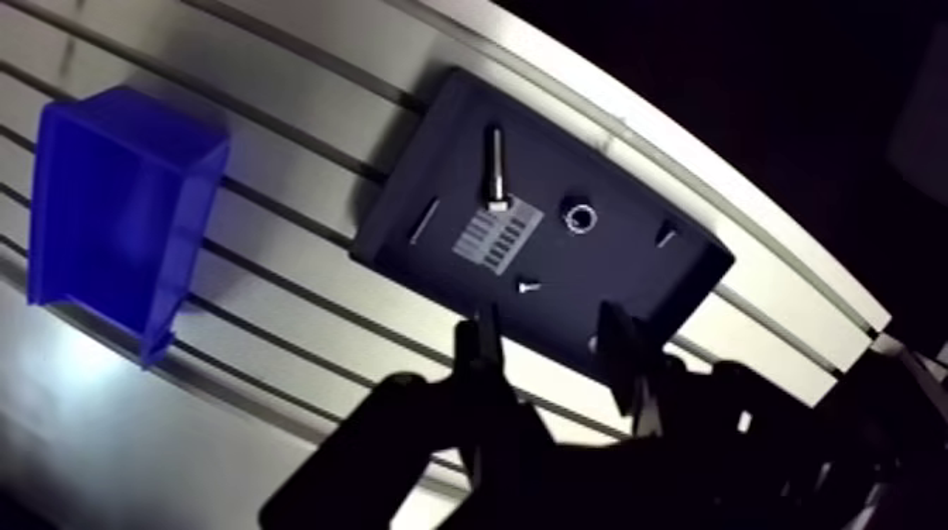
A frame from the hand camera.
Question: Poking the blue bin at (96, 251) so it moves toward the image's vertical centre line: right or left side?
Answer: left

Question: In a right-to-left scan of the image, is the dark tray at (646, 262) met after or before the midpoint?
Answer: before

